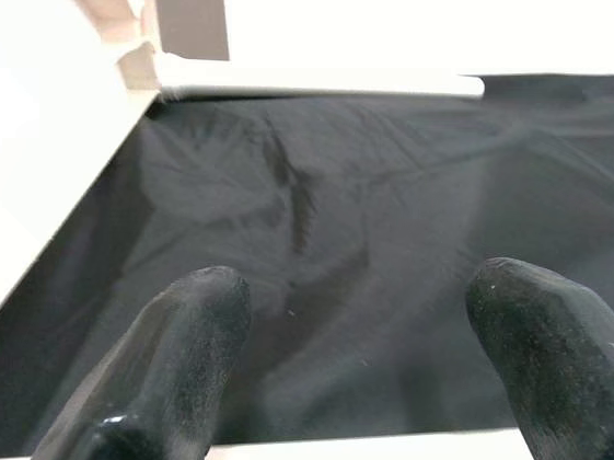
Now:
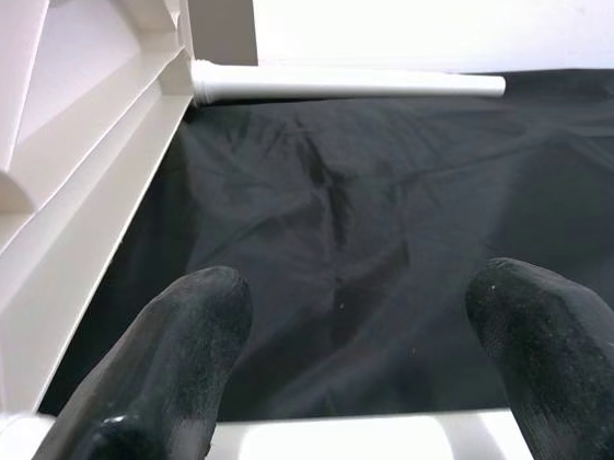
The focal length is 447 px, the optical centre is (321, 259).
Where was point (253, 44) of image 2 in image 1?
[224, 39]
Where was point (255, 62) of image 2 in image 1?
[227, 58]
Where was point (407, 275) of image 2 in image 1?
[367, 279]
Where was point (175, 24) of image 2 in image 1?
[137, 14]
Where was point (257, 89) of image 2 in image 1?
[226, 86]
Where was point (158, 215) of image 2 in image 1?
[102, 213]
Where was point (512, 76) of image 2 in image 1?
[491, 78]
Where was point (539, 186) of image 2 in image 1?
[513, 187]
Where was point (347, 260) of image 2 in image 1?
[304, 262]
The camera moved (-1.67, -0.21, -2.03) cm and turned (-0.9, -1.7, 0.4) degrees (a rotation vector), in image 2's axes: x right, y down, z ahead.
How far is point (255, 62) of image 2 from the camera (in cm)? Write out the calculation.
In image 1: (227, 58)
Lens distortion: small
Corrected for the turn = (227, 58) rotated by (0.9, 1.7, -0.4) degrees = (239, 51)
Parallax in x = 239 − 255 = -16 px
Pixels from centre = 239 − 321 = -82 px
Depth = (focal length × move right − pixels from centre × move ahead) ÷ parallax = (447 × (-1.67) − (-82) × (-2.03)) ÷ (-16) = (-746.49 − 166.46) ÷ (-16) = -912.95 ÷ (-16) = 57.1 cm
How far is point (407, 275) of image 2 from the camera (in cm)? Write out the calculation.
In image 1: (367, 279)
Lens distortion: small
Corrected for the turn = (367, 279) rotated by (0.9, 1.7, -0.4) degrees = (381, 272)
Parallax in x = 381 − 407 = -26 px
Pixels from centre = 381 − 321 = 60 px
Depth = (focal length × move right − pixels from centre × move ahead) ÷ parallax = (447 × (-1.67) − 60 × (-2.03)) ÷ (-26) = (-746.49 − (-121.8)) ÷ (-26) = -624.69 ÷ (-26) = 24.0 cm
